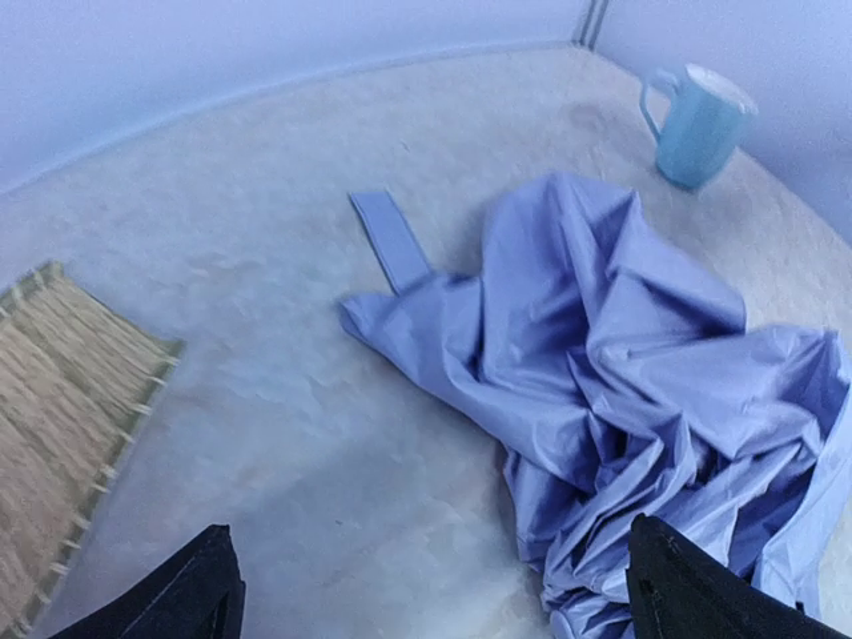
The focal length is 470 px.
Question: Which half of the photo should I crop off to remove the light blue mug, right or left?
Answer: right

Question: Taking min over x of the image's centre point and the light blue mug, which would be picked, the centre or the object?
Answer: the centre

